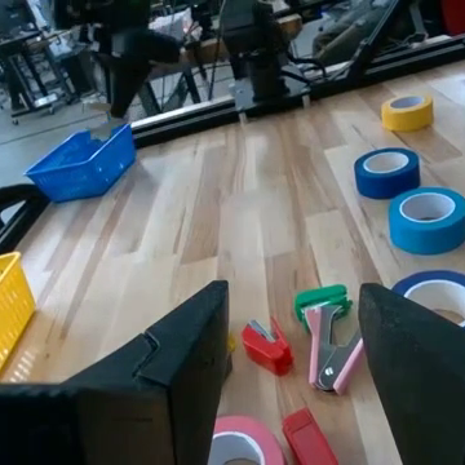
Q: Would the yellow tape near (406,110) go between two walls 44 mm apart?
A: nope
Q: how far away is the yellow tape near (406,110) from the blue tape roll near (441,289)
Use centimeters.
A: 31.1 cm
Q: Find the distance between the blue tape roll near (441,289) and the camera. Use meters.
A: 0.267 m
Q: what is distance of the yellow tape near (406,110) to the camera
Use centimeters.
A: 50.7 cm
